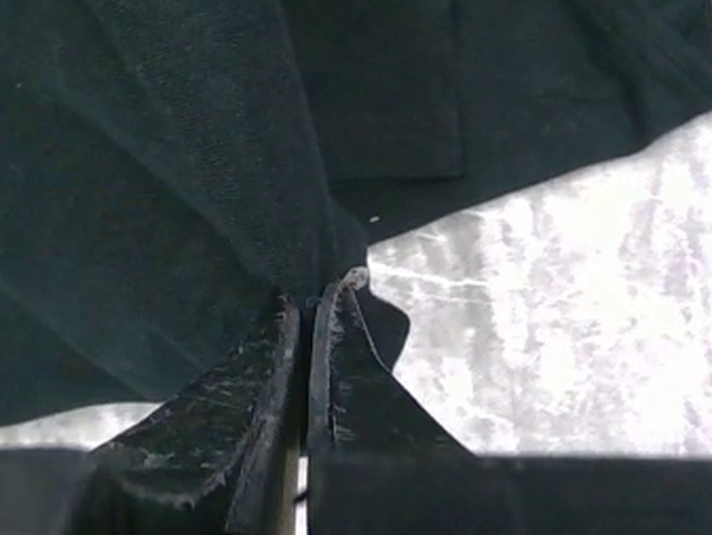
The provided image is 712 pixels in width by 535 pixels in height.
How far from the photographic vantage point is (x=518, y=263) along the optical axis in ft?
0.927

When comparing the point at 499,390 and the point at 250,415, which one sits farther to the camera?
the point at 499,390

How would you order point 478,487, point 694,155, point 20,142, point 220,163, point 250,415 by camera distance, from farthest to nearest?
1. point 694,155
2. point 20,142
3. point 220,163
4. point 250,415
5. point 478,487

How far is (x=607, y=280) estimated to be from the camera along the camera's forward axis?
0.285 metres

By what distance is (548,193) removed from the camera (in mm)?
279

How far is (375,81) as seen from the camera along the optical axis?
26.2cm

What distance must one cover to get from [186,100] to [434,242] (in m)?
0.125

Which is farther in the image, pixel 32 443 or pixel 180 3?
pixel 32 443

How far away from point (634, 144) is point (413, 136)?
0.073m

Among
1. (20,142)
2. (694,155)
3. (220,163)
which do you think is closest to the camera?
(220,163)

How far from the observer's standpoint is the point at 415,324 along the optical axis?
0.285 m

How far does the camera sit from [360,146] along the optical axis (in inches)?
10.42

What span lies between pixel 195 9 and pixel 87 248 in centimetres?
11.0

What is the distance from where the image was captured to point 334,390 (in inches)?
3.80

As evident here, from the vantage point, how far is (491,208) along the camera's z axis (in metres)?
0.279

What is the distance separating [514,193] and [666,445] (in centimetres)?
10.5

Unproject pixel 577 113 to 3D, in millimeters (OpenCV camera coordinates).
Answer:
(72, -50, 266)

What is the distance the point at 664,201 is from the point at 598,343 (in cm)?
5.3

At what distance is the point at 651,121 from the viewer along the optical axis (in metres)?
0.264

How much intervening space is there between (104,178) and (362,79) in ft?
0.284

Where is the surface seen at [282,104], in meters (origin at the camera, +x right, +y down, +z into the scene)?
(-0.016, -0.035, 0.175)

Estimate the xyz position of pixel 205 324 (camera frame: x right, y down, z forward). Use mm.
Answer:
(-47, 17, 260)
